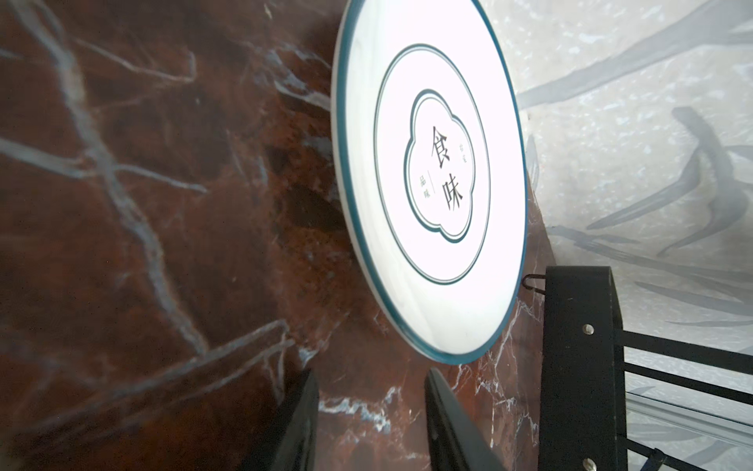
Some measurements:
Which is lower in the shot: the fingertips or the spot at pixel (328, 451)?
the spot at pixel (328, 451)
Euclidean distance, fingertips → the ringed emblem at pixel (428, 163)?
111 millimeters
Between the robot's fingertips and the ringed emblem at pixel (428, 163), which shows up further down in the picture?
the robot's fingertips
